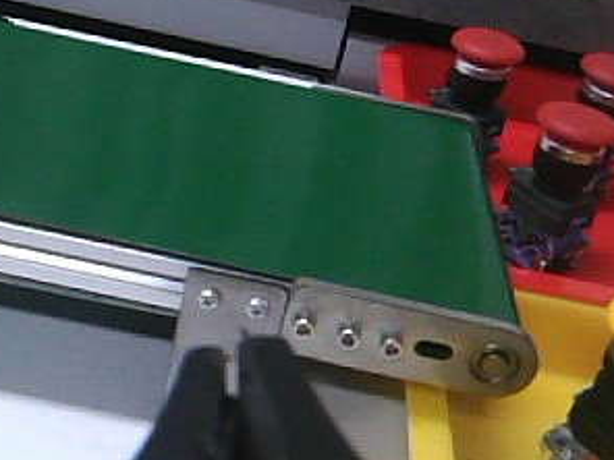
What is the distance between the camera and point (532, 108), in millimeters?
Depth: 641 mm.
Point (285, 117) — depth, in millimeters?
Around 429 mm.
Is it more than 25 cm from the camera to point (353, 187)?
yep
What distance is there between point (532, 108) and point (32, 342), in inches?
14.7 in
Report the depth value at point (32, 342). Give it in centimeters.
Estimated at 38.0 cm.
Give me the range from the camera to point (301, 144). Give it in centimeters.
The camera is 41.1 cm from point (301, 144).
